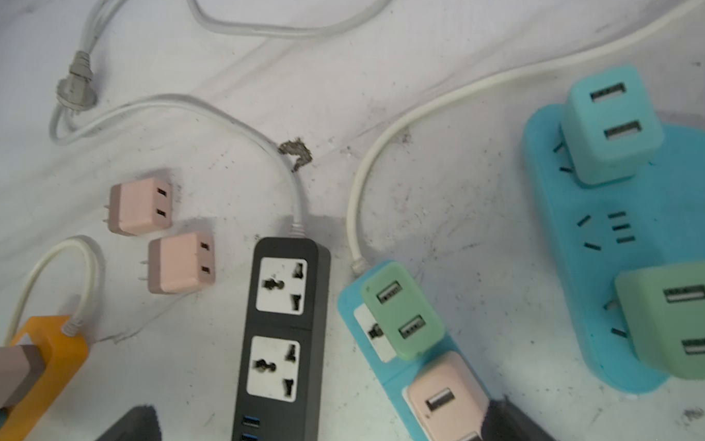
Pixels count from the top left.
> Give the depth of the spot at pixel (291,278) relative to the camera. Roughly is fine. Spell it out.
Twenty-three centimetres
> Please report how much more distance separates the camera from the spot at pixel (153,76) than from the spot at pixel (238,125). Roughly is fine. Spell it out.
Five centimetres
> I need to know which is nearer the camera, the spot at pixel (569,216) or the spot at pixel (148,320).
The spot at pixel (569,216)
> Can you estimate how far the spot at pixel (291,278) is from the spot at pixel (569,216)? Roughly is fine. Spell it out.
Seventeen centimetres
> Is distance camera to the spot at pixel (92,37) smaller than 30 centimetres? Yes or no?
No
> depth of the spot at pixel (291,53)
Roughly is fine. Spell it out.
Thirty-one centimetres
